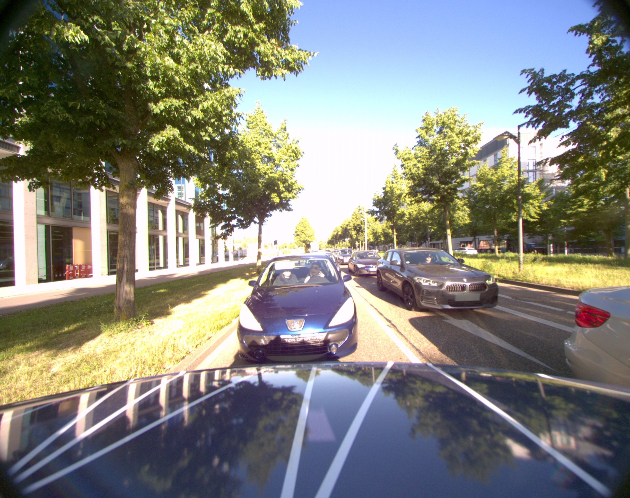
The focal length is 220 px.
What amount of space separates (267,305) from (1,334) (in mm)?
6335

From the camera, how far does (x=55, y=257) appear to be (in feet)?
45.6

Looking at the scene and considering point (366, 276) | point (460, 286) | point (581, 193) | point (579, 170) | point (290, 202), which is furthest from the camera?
point (581, 193)

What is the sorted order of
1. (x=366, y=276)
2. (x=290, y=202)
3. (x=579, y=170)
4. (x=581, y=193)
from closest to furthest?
(x=579, y=170)
(x=366, y=276)
(x=290, y=202)
(x=581, y=193)

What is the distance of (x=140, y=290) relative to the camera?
1034cm

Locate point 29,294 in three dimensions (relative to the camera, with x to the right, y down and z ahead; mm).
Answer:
(-12112, 1814, 9342)

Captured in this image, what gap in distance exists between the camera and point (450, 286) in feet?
15.1

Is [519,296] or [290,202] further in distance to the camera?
[290,202]

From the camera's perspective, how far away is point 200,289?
9940mm

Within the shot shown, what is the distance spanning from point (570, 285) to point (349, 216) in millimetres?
58636

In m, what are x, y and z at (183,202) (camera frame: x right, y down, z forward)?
(-14.57, -5.37, 24.22)

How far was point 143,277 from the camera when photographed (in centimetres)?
1550

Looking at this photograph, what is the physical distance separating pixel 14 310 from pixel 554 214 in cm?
4980

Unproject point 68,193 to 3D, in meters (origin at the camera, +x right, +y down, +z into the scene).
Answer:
(-5.80, -1.36, 5.18)

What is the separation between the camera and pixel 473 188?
25047mm

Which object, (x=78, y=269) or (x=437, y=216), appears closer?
(x=78, y=269)

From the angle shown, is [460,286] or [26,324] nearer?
[460,286]

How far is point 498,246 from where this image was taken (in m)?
24.3

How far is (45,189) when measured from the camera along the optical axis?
528 cm

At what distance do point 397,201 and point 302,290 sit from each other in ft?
66.0

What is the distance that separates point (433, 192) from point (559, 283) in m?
9.11

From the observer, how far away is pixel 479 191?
2508cm

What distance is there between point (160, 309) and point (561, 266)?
20.0 meters
